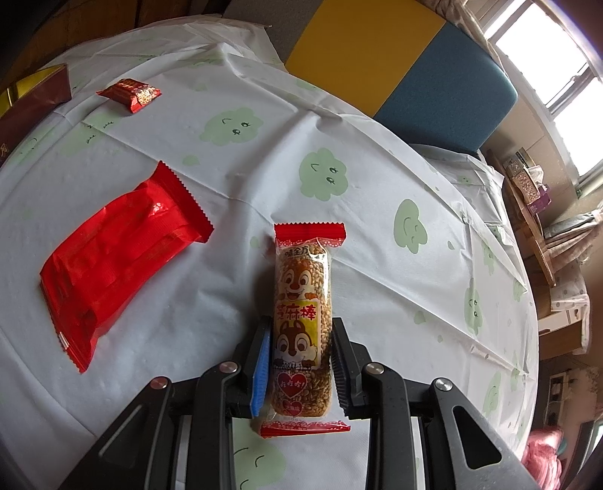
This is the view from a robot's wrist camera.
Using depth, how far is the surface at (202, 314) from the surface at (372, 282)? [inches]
4.6
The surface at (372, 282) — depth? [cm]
16.2
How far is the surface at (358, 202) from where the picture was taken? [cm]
18.8
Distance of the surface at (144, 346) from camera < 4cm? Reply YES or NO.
NO.
